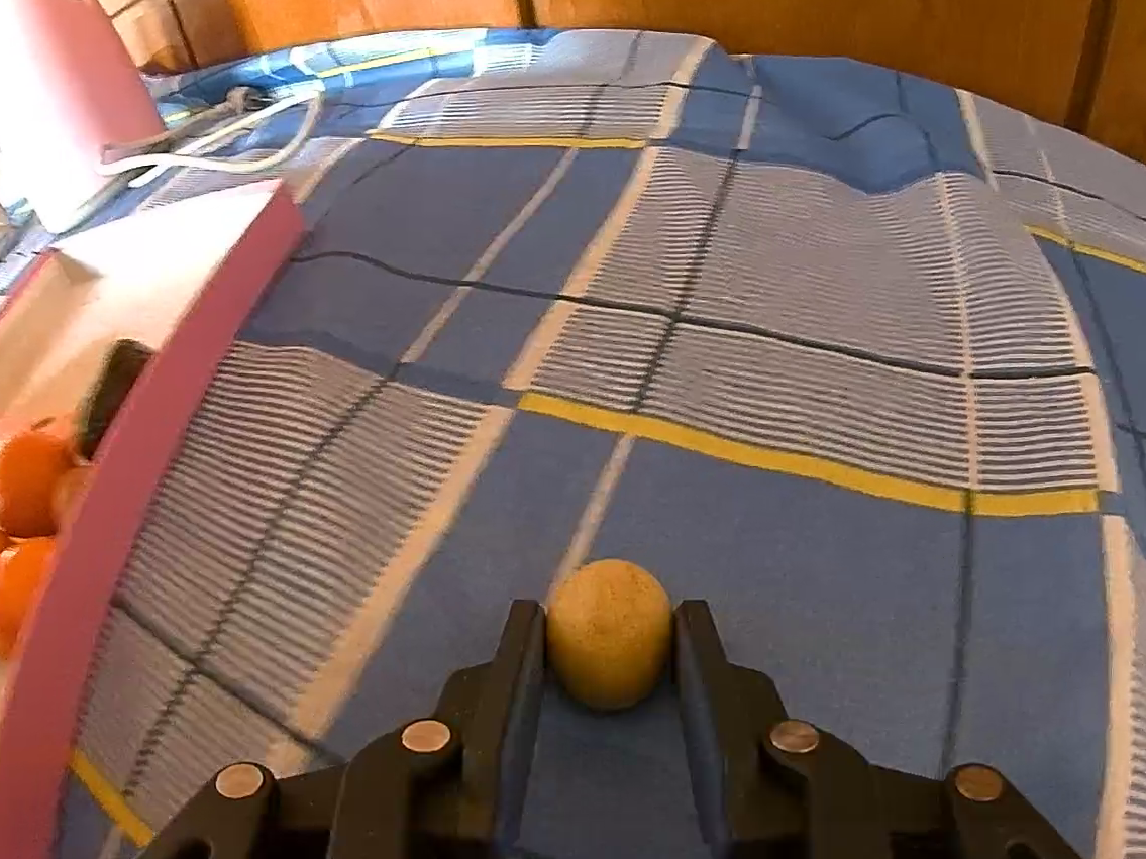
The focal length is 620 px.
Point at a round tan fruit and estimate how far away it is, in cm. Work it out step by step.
Location: (609, 634)
Opposite edges: (609, 559), (609, 713)
Span in the image = 713 - 559 = 154 px
True span ≈ 3.1 cm
Depth = focal length * true span / span in the image = 620 * 3.1 / 154 = 12.5 cm
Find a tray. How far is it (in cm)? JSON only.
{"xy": [147, 455], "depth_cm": 15.8}
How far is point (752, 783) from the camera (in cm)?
7.2
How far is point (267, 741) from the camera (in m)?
0.12
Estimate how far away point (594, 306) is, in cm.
20.4
